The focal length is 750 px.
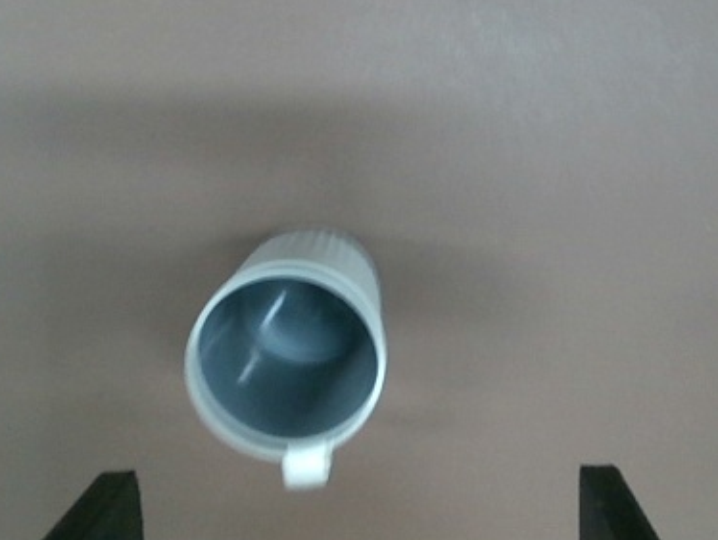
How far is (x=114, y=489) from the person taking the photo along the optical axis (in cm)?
14.6

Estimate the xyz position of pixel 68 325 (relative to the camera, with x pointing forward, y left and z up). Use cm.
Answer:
(41.7, 15.7, -2.9)

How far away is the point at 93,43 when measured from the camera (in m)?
0.377

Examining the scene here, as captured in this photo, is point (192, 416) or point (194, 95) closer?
point (194, 95)

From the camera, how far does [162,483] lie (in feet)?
1.442

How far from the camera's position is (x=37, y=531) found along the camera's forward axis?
1.478 ft

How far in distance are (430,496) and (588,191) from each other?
0.639 ft

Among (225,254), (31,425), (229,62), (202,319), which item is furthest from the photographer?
(31,425)

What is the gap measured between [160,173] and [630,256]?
0.254 m

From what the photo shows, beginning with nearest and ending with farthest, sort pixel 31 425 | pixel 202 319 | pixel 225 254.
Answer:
1. pixel 202 319
2. pixel 225 254
3. pixel 31 425

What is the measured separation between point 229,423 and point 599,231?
0.695ft

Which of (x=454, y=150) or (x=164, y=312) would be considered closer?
(x=454, y=150)

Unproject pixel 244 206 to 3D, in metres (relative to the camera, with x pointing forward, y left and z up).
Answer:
(0.396, 0.060, 0.034)

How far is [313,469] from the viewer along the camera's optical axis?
33.2cm

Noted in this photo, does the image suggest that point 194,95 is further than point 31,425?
No

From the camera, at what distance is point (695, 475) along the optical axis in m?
0.423

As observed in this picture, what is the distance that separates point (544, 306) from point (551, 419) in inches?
2.63

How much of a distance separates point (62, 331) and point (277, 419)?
14.6 centimetres

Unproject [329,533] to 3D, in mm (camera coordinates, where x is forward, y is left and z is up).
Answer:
(443, 16, -151)

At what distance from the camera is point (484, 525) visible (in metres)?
0.437

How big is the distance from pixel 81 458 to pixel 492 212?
0.879ft

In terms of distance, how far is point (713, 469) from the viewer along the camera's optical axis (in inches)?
16.61

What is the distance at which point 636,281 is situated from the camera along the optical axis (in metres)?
0.396
